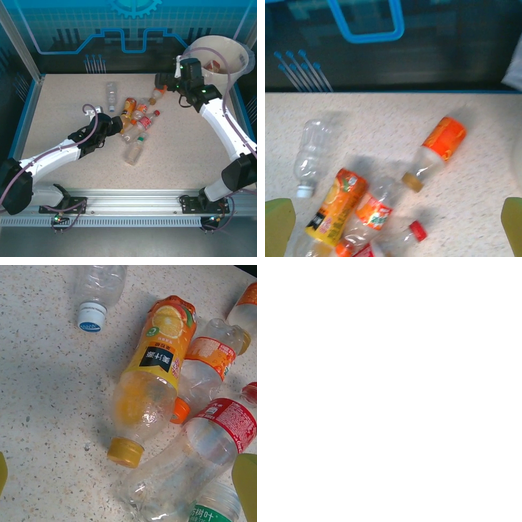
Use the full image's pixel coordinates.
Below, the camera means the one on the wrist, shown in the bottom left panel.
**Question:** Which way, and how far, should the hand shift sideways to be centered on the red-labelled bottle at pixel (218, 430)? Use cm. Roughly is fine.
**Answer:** 10cm to the right.

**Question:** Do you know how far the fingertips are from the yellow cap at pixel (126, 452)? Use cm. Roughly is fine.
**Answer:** Approximately 11cm.

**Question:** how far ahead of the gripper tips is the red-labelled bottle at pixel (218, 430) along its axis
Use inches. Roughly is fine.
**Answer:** Approximately 4in.

